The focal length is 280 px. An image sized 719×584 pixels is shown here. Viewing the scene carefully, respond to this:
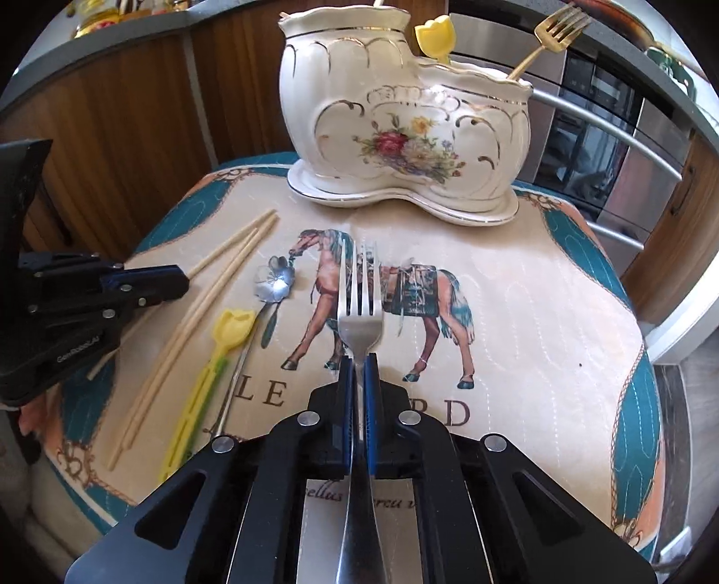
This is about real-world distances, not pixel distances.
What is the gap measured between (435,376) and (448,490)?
0.078 m

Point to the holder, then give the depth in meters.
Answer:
(404,121), 0.137 meters

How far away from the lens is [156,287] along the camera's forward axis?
135 mm

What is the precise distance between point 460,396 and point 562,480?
7.3 cm

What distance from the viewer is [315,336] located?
0.140m

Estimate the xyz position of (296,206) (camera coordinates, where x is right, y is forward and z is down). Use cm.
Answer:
(-5.1, 21.3, -7.4)

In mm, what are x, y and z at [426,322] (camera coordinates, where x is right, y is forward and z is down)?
(36, 145, 14)

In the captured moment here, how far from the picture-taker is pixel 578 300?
150 millimetres

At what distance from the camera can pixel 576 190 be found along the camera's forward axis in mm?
1155

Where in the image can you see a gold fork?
(555, 29)

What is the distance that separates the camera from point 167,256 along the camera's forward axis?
18.1 centimetres

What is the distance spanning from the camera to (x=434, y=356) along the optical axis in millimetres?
132

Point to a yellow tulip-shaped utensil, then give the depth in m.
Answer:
(226, 335), 0.138 m

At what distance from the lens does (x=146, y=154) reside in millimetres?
322

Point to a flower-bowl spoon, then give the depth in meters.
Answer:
(272, 282), 0.162 meters

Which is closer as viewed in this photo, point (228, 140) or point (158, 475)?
point (158, 475)

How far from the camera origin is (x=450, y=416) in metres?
0.112

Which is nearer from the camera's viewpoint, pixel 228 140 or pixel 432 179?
pixel 432 179

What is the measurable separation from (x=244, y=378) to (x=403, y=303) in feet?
0.308

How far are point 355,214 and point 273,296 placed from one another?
0.292 feet

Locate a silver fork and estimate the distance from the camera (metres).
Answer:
[360, 327], 0.129 metres

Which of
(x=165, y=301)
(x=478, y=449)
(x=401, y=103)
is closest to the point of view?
(x=478, y=449)
